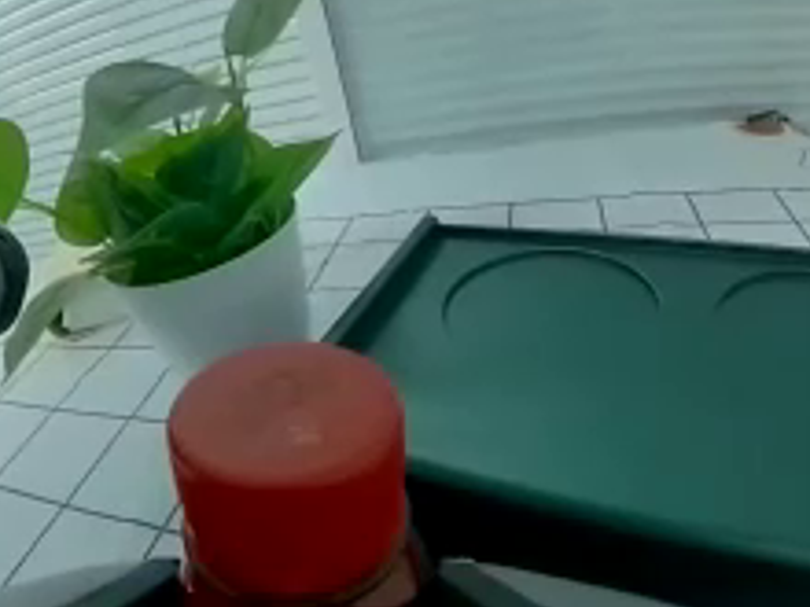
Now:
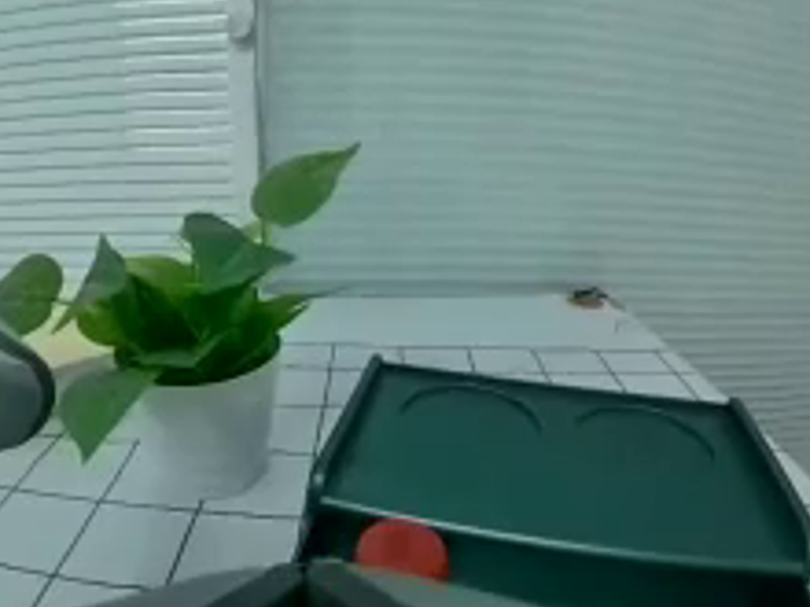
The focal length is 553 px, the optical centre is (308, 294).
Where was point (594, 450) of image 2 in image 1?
[746, 340]
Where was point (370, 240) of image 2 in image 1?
[476, 83]
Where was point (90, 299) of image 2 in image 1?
[75, 182]
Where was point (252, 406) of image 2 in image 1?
[271, 292]
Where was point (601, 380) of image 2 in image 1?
[777, 231]
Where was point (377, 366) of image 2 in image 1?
[429, 229]
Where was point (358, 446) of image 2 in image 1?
[391, 335]
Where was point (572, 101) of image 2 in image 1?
out of view
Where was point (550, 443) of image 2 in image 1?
[674, 329]
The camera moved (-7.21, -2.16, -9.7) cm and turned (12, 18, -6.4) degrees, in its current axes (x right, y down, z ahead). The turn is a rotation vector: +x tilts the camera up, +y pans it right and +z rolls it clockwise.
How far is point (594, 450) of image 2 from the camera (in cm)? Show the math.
Match in image 1: (746, 340)
Lens distortion: too large to triangulate
Depth ≈ 28.8 cm
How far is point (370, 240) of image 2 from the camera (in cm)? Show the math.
Match in image 1: (476, 83)
Lens distortion: too large to triangulate
Depth ≈ 70.4 cm
